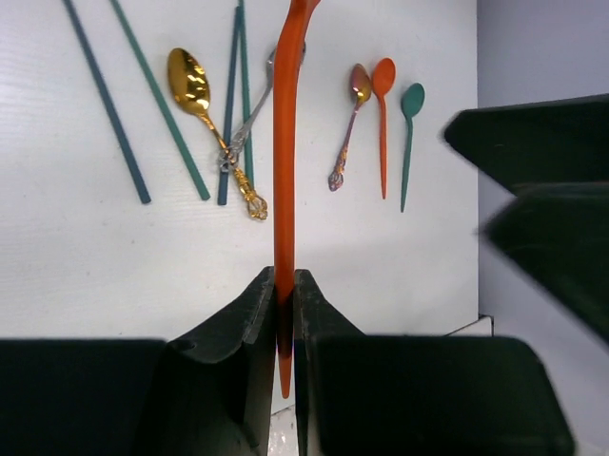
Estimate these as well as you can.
Estimate the camera's range to point (x=384, y=174). Answer: About 48.4 cm
Estimate the camera's range to point (x=29, y=249). Answer: About 25.1 cm
Estimate the camera's range to point (x=492, y=168). Answer: About 14.4 cm
